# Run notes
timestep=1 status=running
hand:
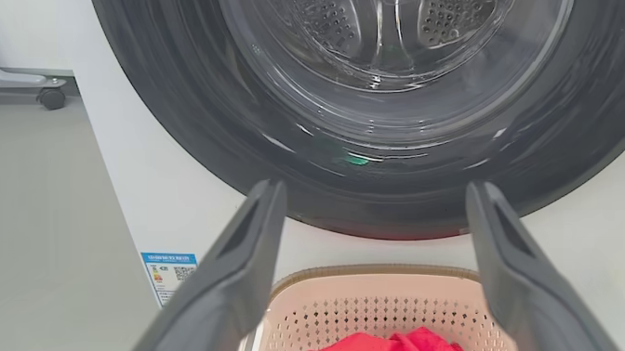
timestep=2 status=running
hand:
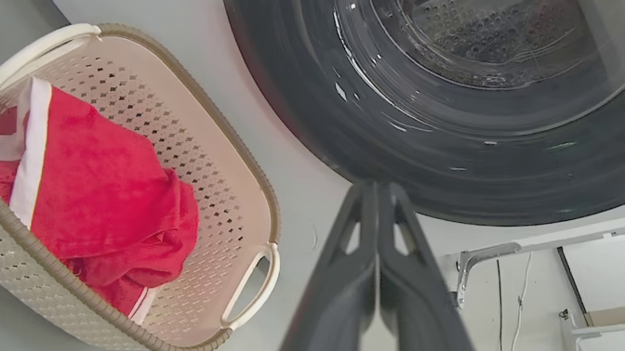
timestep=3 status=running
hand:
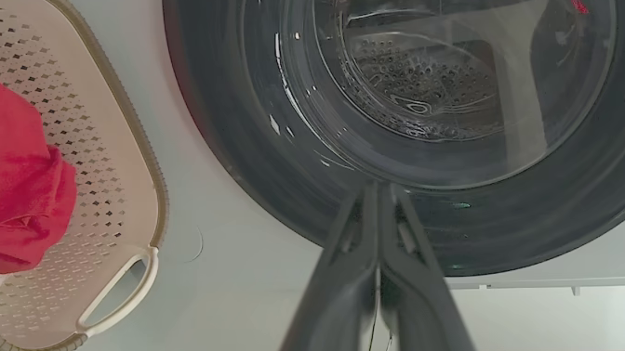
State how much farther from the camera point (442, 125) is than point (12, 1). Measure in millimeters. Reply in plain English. Point (442, 125) is farther by 67 mm.
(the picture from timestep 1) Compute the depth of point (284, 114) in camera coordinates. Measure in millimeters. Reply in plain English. Maybe 438 mm.
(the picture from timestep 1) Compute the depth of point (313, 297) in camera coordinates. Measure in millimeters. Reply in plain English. About 539 mm.
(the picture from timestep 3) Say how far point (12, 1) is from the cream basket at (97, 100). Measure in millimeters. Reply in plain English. Looks like 113 mm.
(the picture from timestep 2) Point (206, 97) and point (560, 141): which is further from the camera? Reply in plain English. My answer is point (206, 97).
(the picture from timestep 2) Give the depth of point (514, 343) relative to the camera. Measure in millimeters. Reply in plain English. Looks like 1738 mm.
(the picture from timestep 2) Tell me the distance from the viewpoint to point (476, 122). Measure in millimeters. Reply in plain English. 441 mm, roughly.
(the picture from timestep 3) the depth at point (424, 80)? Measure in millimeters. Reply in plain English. I'd estimate 438 mm.
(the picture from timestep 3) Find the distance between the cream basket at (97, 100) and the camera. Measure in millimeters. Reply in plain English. 471 mm or so.
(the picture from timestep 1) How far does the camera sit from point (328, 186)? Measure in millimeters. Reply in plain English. Close to 450 mm.
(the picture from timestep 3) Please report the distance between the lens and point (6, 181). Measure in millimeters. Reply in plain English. It's roughly 401 mm from the lens.
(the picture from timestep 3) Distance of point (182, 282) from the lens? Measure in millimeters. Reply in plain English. It's 642 mm away.
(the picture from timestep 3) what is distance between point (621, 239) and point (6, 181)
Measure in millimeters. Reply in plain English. Estimated: 554 mm.
